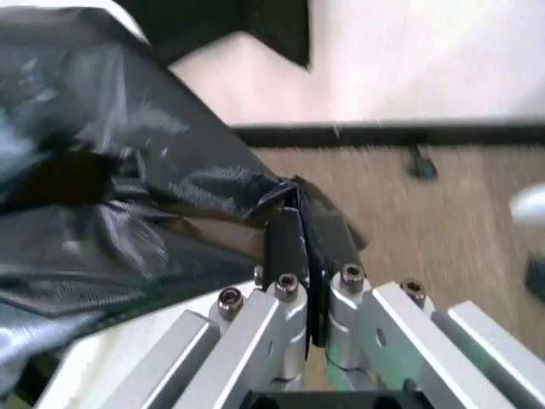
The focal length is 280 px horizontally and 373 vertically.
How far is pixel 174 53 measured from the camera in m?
0.419

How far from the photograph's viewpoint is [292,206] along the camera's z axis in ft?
0.468

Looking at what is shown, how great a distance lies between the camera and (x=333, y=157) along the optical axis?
0.561 m

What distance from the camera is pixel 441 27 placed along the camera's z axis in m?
0.369

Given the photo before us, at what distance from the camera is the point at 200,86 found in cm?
51.9

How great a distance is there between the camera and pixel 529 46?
1.204 ft

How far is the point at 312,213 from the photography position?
0.125 m

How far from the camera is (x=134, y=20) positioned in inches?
14.83

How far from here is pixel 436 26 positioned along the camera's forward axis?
0.370 m
